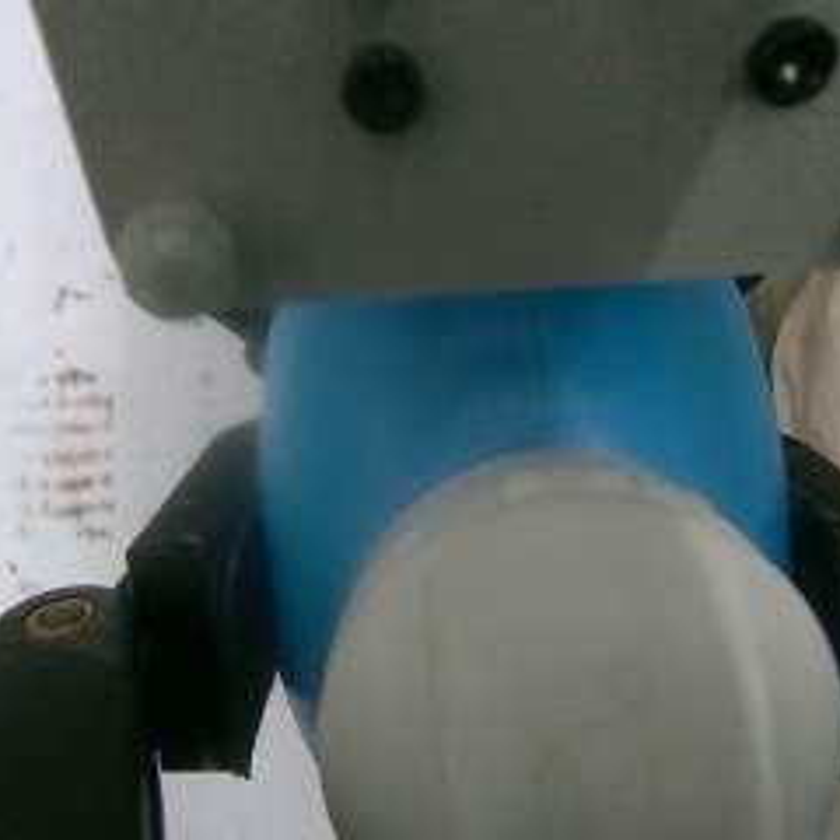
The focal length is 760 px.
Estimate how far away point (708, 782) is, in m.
0.05
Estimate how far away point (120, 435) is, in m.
0.32
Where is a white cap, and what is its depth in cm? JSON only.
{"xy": [582, 691], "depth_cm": 5.5}
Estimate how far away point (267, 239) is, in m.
0.06
